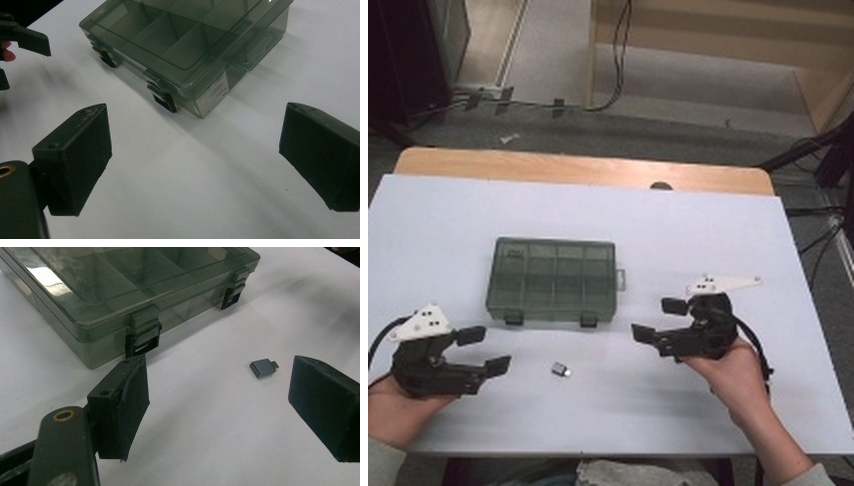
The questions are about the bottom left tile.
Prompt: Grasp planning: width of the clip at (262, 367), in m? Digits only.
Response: 0.016

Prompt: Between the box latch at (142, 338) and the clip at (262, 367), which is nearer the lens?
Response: box latch

